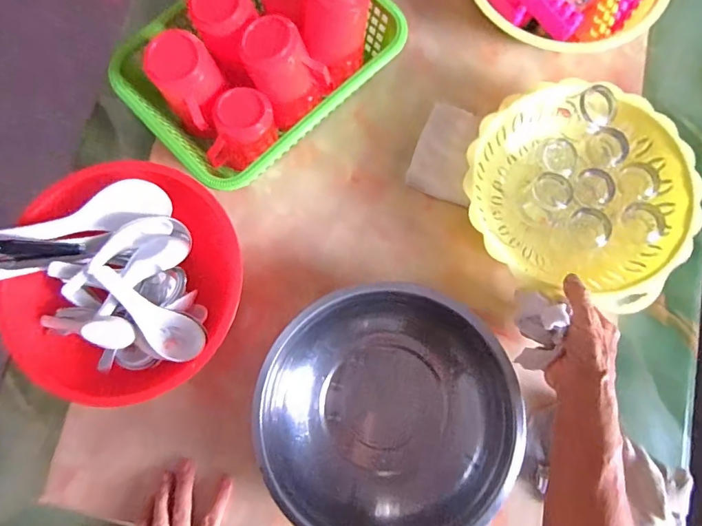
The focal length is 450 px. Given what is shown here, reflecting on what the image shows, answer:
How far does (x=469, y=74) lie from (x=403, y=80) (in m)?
0.088

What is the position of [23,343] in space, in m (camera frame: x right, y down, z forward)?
(-0.337, 0.082, 0.459)

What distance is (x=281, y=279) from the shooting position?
54.2 cm

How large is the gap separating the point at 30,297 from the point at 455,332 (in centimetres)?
45.3

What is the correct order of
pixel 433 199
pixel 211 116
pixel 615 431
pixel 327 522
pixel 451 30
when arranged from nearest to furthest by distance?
pixel 615 431 → pixel 327 522 → pixel 211 116 → pixel 433 199 → pixel 451 30

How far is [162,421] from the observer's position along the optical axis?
523mm

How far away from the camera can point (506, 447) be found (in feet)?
1.438

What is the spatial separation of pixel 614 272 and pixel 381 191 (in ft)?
0.936

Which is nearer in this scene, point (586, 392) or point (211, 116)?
point (586, 392)

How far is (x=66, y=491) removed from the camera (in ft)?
1.630

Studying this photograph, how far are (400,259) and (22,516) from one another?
1.770ft

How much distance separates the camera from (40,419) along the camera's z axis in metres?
0.538

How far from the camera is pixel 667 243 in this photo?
0.482 meters

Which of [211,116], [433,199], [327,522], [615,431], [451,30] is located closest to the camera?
[615,431]

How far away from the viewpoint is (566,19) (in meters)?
0.512

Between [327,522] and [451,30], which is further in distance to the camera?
[451,30]

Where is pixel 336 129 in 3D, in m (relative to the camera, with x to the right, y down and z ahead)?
(-0.019, -0.170, 0.568)

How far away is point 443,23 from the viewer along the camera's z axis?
0.604 metres

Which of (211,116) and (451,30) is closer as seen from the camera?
(211,116)

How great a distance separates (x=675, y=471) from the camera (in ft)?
1.547

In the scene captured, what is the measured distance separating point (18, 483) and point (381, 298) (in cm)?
49.5

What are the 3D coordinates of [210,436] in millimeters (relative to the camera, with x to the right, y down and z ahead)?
(-163, 201, 519)

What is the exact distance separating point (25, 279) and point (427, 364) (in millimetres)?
441
